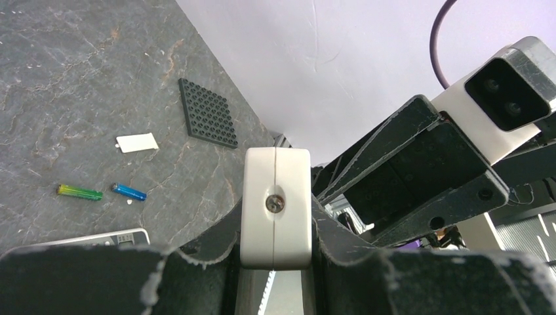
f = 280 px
Depth of the surface at (137,183) from the viewer, in cm? Return JSON.
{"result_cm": 38.2}
The surface at (370,176) and the surface at (244,107): distance, in cm? Return JSON.
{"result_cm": 57.1}
How far off is the surface at (425,168) from whoever took this picture, in cm? Return JSON.
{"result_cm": 19.3}
From where the camera sits, does the surface at (370,176) lie nearer than the surface at (244,107)? Return JSON.
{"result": true}
Please tell me the depth of the surface at (225,18) as seen from the camera. Answer in cm. Return JSON.
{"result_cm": 73.4}
Say which is more distant from the camera: the surface at (196,88) or the surface at (131,55). Return JSON.
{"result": "surface at (196,88)"}
